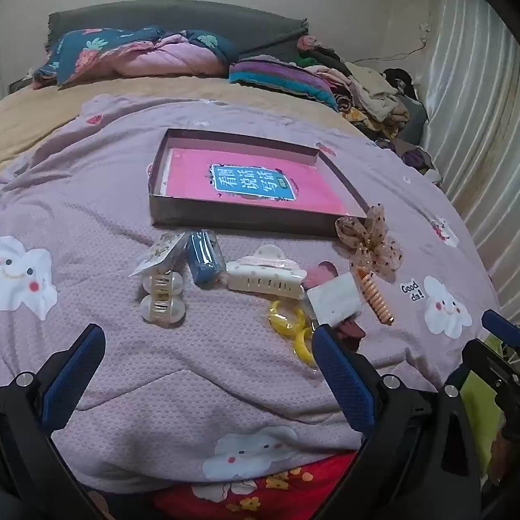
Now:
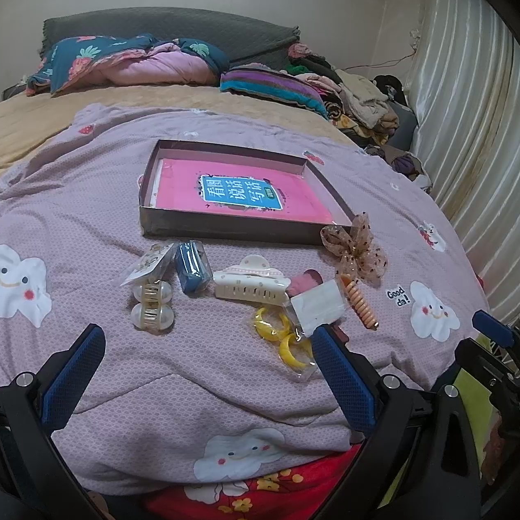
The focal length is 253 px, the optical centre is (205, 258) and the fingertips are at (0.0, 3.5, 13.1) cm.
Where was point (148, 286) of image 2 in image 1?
[159, 277]
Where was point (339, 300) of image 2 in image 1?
[355, 294]
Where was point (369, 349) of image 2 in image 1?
[384, 345]
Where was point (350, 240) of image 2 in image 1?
[365, 232]
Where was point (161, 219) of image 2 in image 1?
[172, 208]
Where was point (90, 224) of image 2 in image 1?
[98, 214]
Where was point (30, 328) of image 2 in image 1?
[35, 320]
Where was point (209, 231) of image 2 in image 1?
[222, 220]
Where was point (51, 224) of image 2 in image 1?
[57, 214]
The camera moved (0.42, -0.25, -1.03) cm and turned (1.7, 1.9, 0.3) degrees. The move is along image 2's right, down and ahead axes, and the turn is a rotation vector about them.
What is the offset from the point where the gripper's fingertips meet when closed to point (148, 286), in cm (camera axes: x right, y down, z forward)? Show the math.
Same point in image 1: (159, 277)
Lens distortion: small
Without the rotation = (159, 277) rotated by (-1.7, -1.9, -0.3) degrees = (150, 285)
Parallax in x = 150 - 148 = 2 px, too small to triangulate
Depth by eye ~ 21.0 cm
Right of the camera = (x - centre x) * depth / focal length = (148 - 205) * 21.0 / 253 = -4.7 cm
Down from the camera = (y - centre y) * depth / focal length = (286 - 258) * 21.0 / 253 = 2.3 cm
From the fingertips = (right, down, depth) - fingertips = (-4.7, 2.3, 21.0) - (0.0, 3.5, 13.1) = (-4.7, -1.2, 7.9) cm
Between the fingers? no
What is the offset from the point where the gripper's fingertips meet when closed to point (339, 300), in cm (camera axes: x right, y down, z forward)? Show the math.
Same point in image 1: (355, 294)
Lens distortion: too large to triangulate
Depth by eye ~ 23.6 cm
Right of the camera ~ 14.0 cm
Down from the camera ~ 4.4 cm
From the fingertips = (right, down, depth) - fingertips = (14.0, 4.4, 23.6) - (0.0, 3.5, 13.1) = (14.0, 0.9, 10.5) cm
Between the fingers? no
